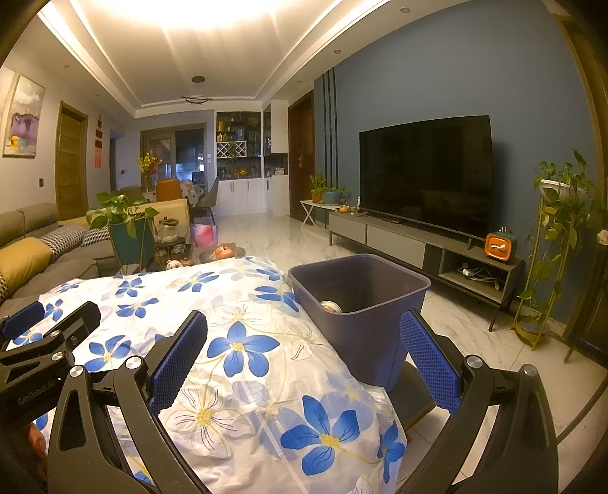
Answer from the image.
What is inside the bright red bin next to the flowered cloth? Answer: The bin is blue-grey, not red.
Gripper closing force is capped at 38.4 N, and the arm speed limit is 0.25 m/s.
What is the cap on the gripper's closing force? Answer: 38.4 N
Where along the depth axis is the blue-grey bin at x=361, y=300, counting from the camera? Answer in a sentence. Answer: Its depth is about 59 cm.
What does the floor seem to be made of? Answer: It seems to be made of shiny, marble-look tiles.
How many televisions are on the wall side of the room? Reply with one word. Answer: One
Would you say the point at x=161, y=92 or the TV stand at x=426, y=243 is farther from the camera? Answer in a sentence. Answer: The point at x=161, y=92 is further away.
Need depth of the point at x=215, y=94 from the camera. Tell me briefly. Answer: Depth: 364 cm.
